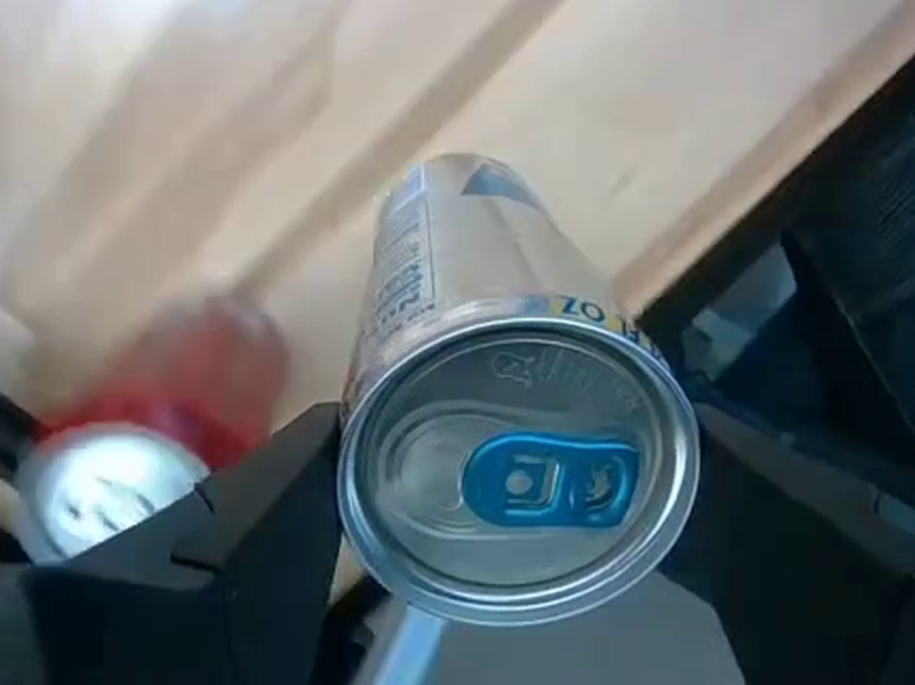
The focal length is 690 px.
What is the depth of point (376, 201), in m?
0.29
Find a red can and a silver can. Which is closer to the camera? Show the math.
Red can: pixel (190, 382), depth ≈ 22.5 cm
Silver can: pixel (517, 466), depth ≈ 9.7 cm
Depths: 9.7 < 22.5
Closer to the camera: silver can
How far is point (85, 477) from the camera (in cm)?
18.2
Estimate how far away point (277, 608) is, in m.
0.07
